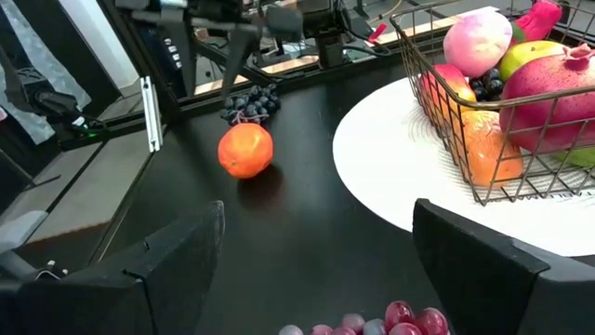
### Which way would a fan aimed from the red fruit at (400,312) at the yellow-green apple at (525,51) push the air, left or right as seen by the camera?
Right.

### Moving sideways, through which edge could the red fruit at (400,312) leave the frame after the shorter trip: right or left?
Right.

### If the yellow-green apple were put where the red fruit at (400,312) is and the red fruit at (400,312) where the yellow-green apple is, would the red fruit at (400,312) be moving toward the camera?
No.

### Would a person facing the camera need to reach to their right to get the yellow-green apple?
No.

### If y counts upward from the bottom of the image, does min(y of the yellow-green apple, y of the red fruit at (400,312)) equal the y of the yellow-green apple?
No.

